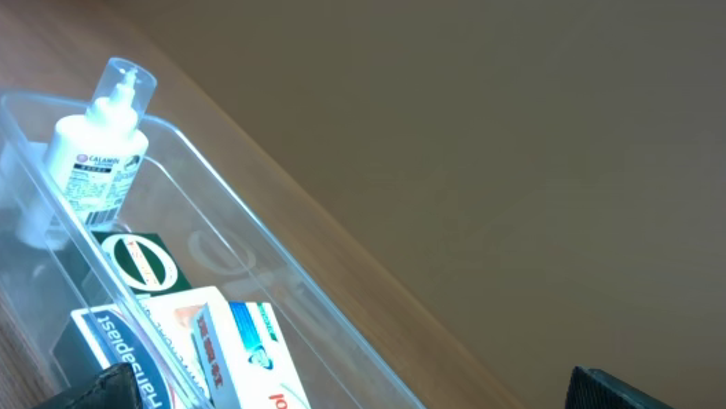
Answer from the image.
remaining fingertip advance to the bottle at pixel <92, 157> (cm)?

That'd be 20.0 cm.

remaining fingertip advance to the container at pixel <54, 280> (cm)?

That'd be 13.8 cm.

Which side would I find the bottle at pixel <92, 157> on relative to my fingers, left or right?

For the bottle at pixel <92, 157>, it's left.

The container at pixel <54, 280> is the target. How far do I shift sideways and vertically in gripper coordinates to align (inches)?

Go 6.9 in left and 2.3 in down.

